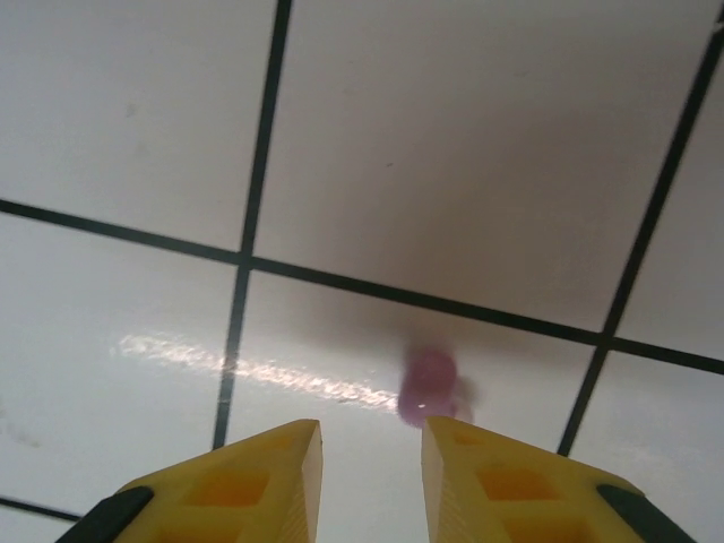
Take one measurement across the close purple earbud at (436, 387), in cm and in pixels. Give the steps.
Physical size ≈ 1.5 cm
Opposite edges: (402, 386), (456, 388)
Apparent size = sqrt((456 - 402)^2 + (388 - 386)^2) = 54 px
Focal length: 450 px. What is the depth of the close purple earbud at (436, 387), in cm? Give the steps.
Depth = focal length * physical size / apparent size = 450 * 1.5 / 54 = 12.5 cm
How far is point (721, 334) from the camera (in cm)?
11.6
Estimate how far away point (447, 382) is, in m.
0.123
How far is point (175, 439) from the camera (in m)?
0.137
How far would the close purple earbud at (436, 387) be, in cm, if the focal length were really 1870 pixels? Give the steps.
Depth = focal length * physical size / apparent size = 1870 * 1.5 / 54 = 51.9 cm
